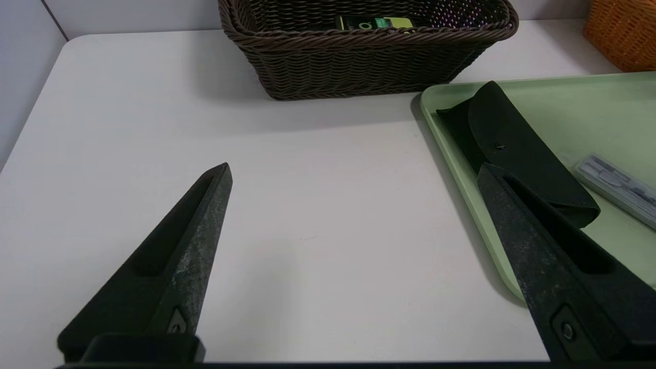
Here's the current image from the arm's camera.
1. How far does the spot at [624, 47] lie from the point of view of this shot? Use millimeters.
452
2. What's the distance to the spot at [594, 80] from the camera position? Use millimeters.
426
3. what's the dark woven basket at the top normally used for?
It's normally used for storing and carrying small items.
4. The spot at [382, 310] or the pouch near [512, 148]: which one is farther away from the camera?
pouch near [512, 148]
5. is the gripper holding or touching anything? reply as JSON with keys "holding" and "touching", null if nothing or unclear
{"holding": null, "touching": null}
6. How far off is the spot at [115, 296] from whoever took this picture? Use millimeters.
68
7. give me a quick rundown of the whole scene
A white tabletop is seen between two dark gripper fingers, with a dark brown woven basket at the back holding a few small items. On the right is a light green tray with a black case and a grey item on it. Part of an orange-brown woven basket shows in the top right corner.
